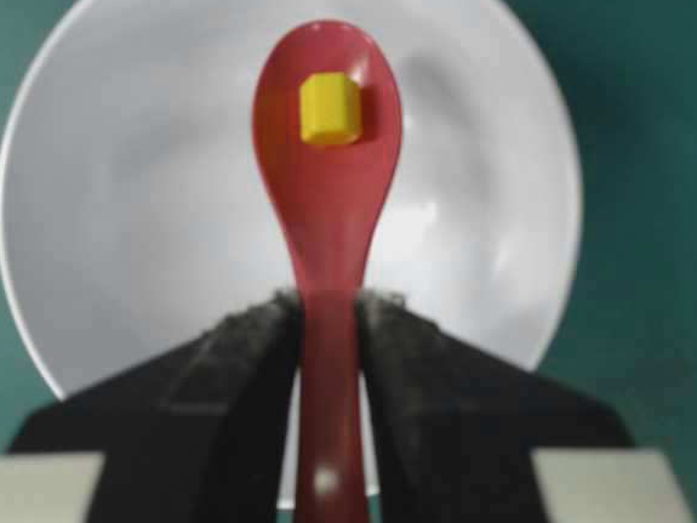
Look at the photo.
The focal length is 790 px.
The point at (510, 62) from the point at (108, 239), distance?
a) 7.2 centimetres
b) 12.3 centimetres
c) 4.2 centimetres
b) 12.3 centimetres
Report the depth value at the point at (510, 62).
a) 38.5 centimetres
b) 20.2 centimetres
b) 20.2 centimetres
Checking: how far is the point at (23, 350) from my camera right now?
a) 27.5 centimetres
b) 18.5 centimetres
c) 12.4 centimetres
a) 27.5 centimetres
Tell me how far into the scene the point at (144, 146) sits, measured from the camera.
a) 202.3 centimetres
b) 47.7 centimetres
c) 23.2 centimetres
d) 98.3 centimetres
c) 23.2 centimetres
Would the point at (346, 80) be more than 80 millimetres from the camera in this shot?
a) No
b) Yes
b) Yes
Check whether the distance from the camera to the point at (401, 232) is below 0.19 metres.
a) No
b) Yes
a) No
